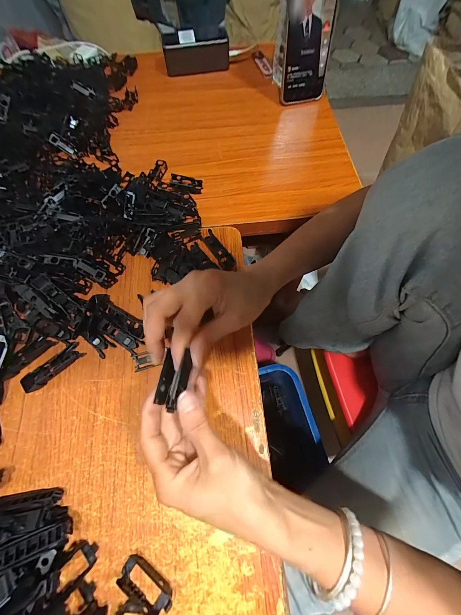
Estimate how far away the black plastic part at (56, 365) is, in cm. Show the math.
Endpoints: (23, 389), (77, 350)
Physical span ≈ 7.7 cm
Span in pixels = √((77 − 23)² + (389 − 350)²) = 67 px
Focal length ≈ 260 px
Distance = focal length × physical span ÷ span in pixels = 260 × 7.7 ÷ 67 = 29.9 cm
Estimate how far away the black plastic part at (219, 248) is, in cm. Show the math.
Endpoints: (207, 231), (234, 270)
Physical span ≈ 6.4 cm
Span in pixels = √((234 − 207)² + (270 − 231)²) = 47 px
Distance = focal length × physical span ÷ span in pixels = 260 × 6.4 ÷ 47 = 35.4 cm
